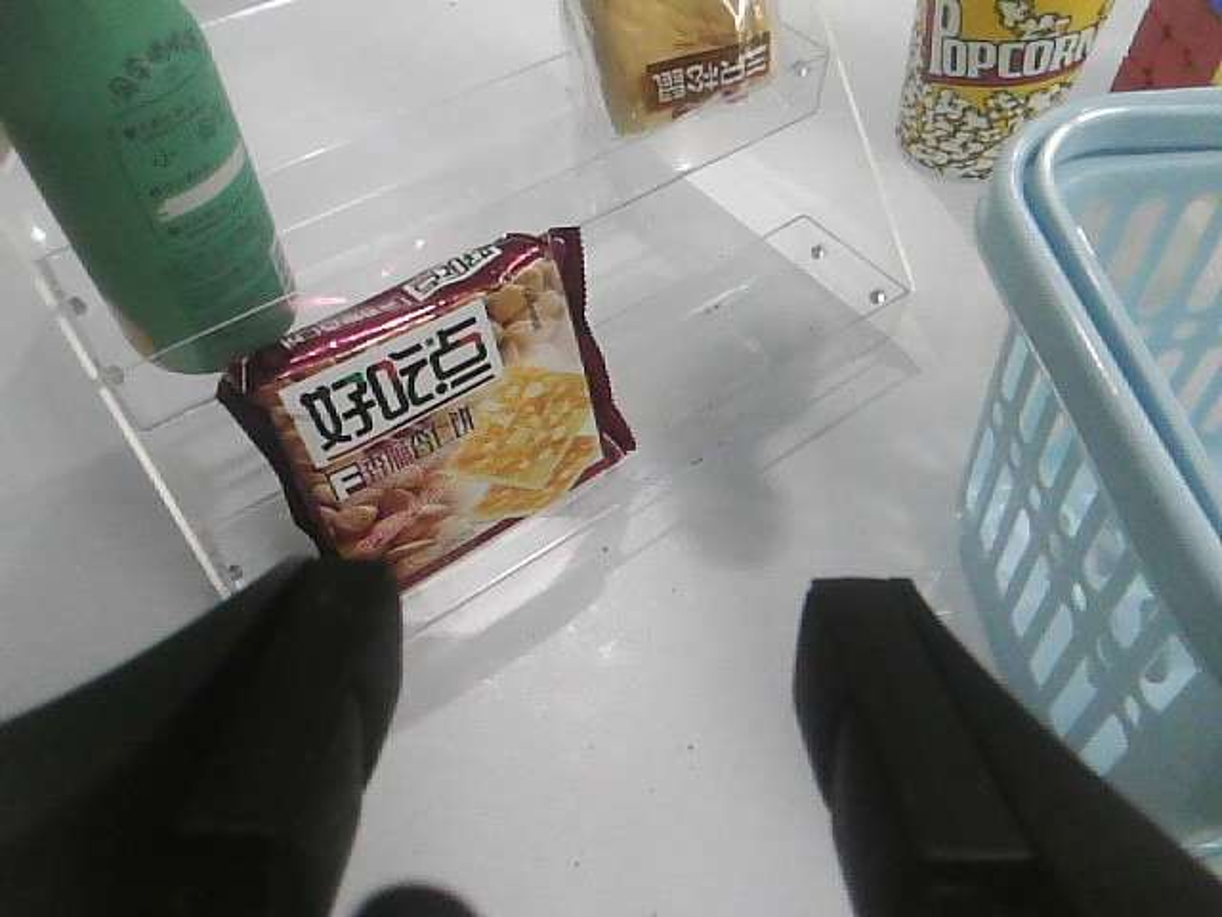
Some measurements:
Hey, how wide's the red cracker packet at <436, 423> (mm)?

approx. 135 mm

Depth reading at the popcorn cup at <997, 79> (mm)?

approx. 523 mm

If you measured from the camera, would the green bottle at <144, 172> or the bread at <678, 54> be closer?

the green bottle

